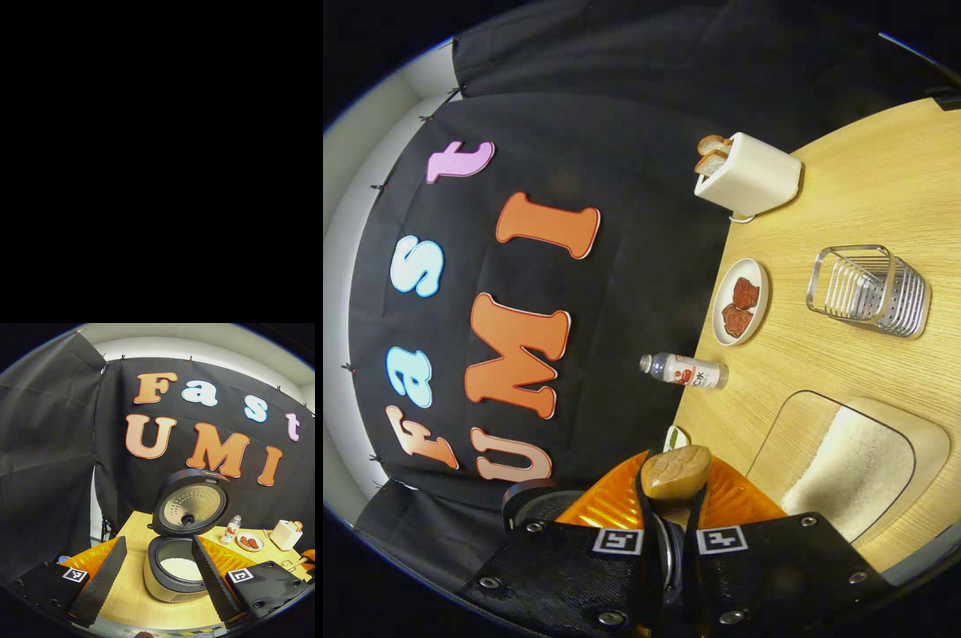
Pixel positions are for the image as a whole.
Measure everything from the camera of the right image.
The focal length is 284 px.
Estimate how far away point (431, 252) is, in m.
0.634
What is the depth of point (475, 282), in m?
0.692
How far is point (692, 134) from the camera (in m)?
0.737
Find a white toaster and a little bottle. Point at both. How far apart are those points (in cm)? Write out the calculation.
White toaster: at (749, 173), depth ≈ 42.7 cm
Little bottle: at (686, 370), depth ≈ 58.2 cm
Gap across the image ≈ 43.0 cm
Depth gap = 58.2 - 42.7 = 15.5 cm
Straight-line distance = √(gap across the image² + depth gap²) = √(43.0² + 15.5²) = 45.7 cm
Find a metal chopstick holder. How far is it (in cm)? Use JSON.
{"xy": [867, 292], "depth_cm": 30.0}
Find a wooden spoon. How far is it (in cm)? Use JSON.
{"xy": [677, 471], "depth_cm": 9.0}
